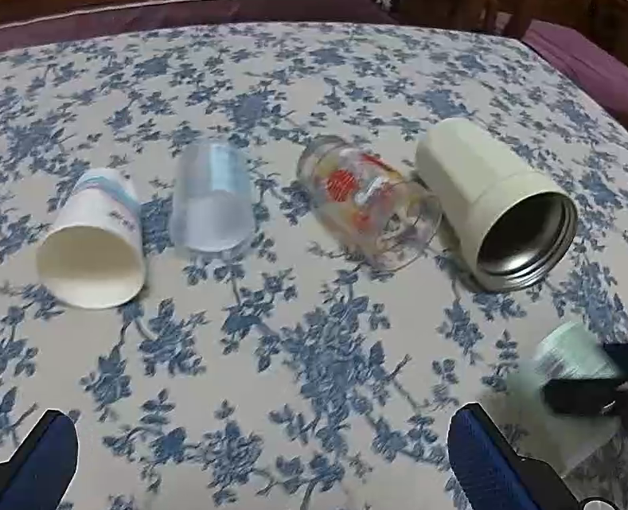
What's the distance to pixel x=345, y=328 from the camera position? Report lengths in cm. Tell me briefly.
From the viewpoint of this photo, pixel x=345, y=328 is 31.5 cm away.
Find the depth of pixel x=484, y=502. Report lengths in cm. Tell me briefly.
From the viewpoint of this photo, pixel x=484, y=502 is 9.6 cm away.
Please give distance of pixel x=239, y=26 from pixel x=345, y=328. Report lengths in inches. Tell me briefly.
Straight-line distance, pixel x=239, y=26 to pixel x=345, y=328: 22.2 in.
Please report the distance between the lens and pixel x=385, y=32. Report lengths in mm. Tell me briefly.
Pixel x=385, y=32 appears at a camera distance of 735 mm.
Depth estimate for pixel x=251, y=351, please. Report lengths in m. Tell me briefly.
From the viewpoint of this photo, pixel x=251, y=351 is 0.294 m away.
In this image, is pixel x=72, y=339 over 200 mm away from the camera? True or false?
True.
